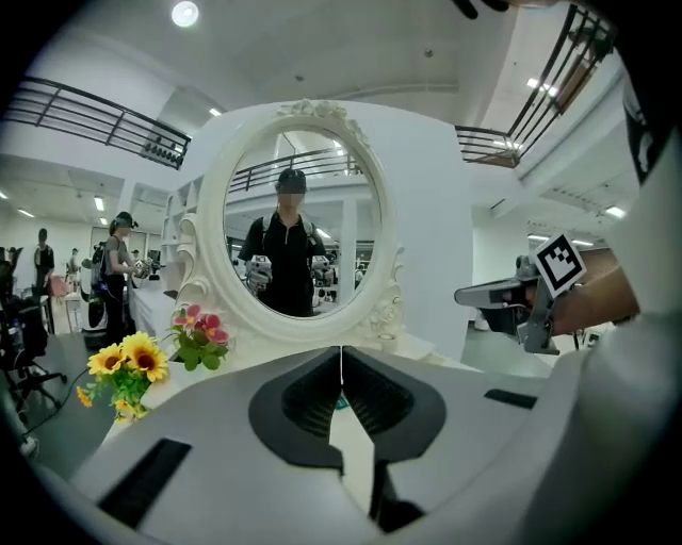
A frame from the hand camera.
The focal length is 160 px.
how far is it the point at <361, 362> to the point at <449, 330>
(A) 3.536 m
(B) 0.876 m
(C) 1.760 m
(B) 0.876 m
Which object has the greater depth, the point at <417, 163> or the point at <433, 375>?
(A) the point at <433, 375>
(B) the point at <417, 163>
(B) the point at <417, 163>
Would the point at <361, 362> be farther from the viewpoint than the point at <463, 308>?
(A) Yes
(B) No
(B) No
